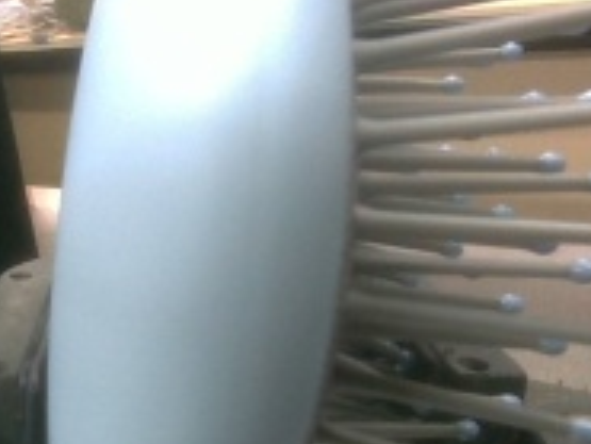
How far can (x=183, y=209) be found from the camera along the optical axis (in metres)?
0.06

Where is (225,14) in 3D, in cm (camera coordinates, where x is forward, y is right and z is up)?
(5.7, -0.6, 1.7)

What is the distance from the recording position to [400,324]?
75 millimetres

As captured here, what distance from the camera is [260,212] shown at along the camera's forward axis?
0.180 ft

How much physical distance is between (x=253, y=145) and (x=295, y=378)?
19mm

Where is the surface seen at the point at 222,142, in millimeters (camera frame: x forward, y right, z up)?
(55, -6, 6)

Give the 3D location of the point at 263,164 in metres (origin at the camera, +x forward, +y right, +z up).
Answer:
(0.055, -0.003, 0.004)

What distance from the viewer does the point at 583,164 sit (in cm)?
140.1

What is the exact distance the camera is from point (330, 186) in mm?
57

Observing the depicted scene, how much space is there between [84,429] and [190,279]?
0.061ft

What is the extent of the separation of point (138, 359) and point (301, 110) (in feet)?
0.08

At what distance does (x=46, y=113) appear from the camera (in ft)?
5.75

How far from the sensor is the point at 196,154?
0.181 ft

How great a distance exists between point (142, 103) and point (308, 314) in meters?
0.02

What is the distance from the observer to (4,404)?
0.233ft

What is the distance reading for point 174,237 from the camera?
0.183ft

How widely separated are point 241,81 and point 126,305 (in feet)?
0.07
